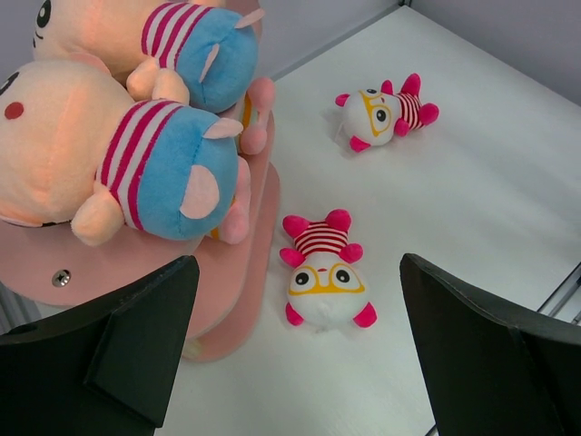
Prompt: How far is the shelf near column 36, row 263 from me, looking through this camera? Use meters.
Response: 0.250 m

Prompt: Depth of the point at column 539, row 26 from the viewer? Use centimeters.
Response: 77.5 cm

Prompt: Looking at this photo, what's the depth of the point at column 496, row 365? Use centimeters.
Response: 7.6 cm

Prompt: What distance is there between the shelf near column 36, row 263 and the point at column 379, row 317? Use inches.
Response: 18.6 in

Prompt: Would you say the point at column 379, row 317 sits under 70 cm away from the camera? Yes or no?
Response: Yes

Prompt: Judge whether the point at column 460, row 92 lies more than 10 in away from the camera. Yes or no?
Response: Yes

